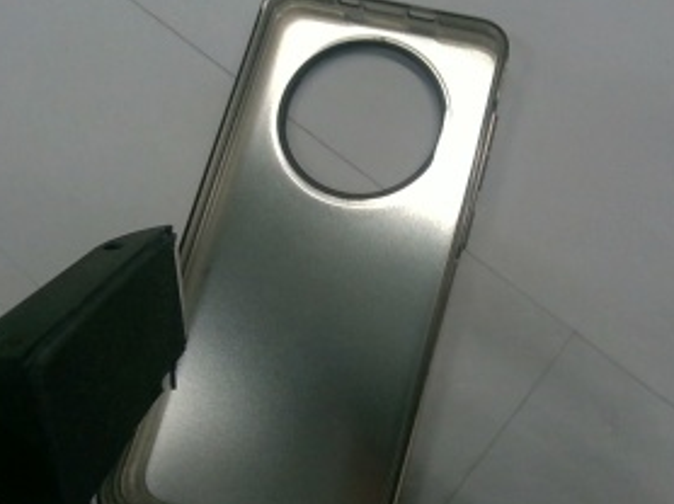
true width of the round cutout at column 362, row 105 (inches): 2.0
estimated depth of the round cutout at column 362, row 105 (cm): 16.9
